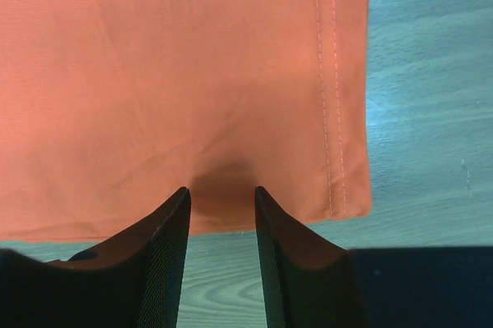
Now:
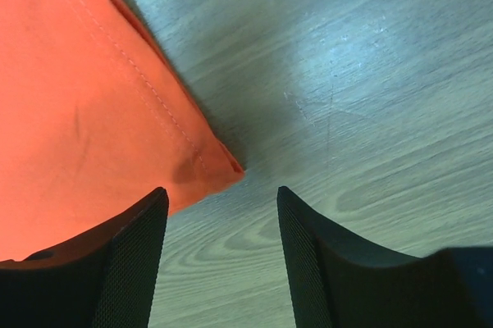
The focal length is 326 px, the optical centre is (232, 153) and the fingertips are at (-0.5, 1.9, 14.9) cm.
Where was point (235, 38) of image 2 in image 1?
[448, 98]
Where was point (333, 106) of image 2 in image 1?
out of view
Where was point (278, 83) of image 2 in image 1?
[462, 149]
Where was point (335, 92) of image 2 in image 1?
out of view
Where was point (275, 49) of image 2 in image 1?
[476, 119]
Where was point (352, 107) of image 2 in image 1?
out of view
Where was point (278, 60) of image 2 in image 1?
[474, 129]
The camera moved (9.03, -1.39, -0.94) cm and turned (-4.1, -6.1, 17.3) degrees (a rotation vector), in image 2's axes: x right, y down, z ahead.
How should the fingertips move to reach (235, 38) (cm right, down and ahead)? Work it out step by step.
In image 1: (448, 98)
Lens distortion: small
With the camera's turn undone = (448, 98) rotated by (4.1, 6.1, -17.3) degrees = (474, -6)
Shift in x = 474 - 235 = 239 px
Pixels from centre = 474 - 232 = 242 px
Depth = (focal length * move right - pixels from centre * move ahead) / shift = (326 * 9.03 - 242 * (-0.94)) / 239 = (2943.78 - (-227.48)) / 239 = 3171.26 / 239 = 13.3 cm
Right of the camera = (x - centre x) * depth / focal length = (235 - 232) * 13.3 / 326 = 0.1 cm
Down from the camera = (y - centre y) * depth / focal length = (38 - 153) * 13.3 / 326 = -4.7 cm
Offset = (right, down, depth) - fingertips = (0.1, -4.7, 13.3) - (-0.5, 1.9, 14.9) = (0.6, -6.6, -1.6) cm
Between the fingers? no
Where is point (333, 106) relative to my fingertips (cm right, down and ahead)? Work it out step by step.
In image 1: out of view, so can't triangulate
Depth by eye ≈ 14.3 cm
Right of the camera = (x - centre x) * depth / focal length = (333 - 232) * 14.3 / 326 = 4.4 cm
Down from the camera = (y - centre y) * depth / focal length = (106 - 153) * 14.3 / 326 = -2.1 cm
Offset = (right, down, depth) - fingertips = (4.4, -2.1, 14.3) - (-0.5, 1.9, 14.9) = (4.9, -4.0, -0.6) cm
Between the fingers? no
